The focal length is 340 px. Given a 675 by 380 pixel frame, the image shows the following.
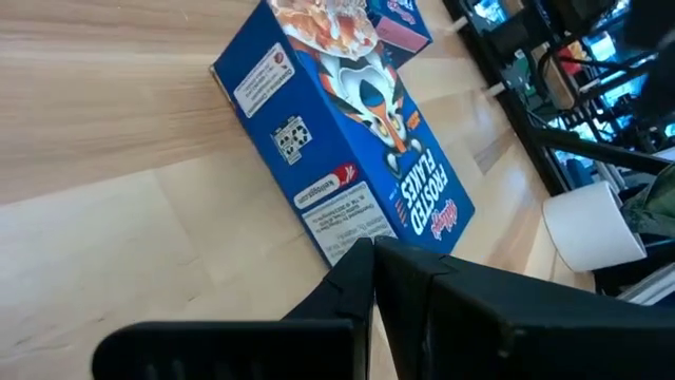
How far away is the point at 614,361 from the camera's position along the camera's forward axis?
1.40 inches

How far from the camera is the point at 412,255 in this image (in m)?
0.079

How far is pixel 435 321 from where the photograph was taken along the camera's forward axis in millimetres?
54

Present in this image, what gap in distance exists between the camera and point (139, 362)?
3.7 cm

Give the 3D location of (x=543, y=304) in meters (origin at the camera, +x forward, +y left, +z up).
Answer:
(0.045, -0.027, -0.015)

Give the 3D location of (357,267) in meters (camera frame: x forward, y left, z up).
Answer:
(0.079, -0.004, -0.017)

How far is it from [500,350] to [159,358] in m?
0.037

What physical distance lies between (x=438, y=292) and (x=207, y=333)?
3.9 cm

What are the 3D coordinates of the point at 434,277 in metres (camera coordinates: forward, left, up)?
(0.062, -0.017, -0.015)

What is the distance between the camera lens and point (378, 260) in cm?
8.8

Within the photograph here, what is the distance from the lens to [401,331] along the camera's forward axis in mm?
73

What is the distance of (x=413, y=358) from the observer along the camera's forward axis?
0.065 metres

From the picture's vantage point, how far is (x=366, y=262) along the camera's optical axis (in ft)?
0.269

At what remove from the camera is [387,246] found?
0.089 metres
